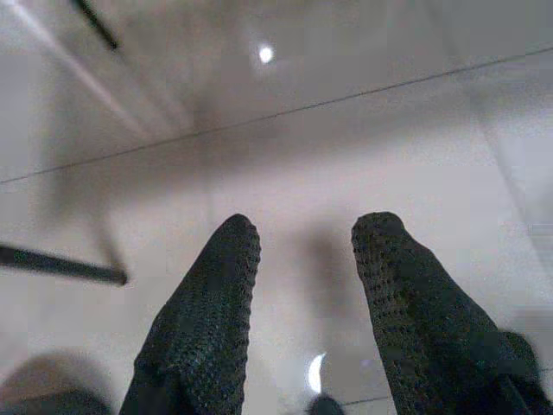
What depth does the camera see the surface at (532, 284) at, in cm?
54.2
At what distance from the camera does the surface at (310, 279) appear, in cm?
59.5
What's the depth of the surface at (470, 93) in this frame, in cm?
65.7
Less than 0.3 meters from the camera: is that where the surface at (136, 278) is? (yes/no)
No.
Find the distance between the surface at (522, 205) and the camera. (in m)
0.581
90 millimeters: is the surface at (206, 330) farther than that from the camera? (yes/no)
No.
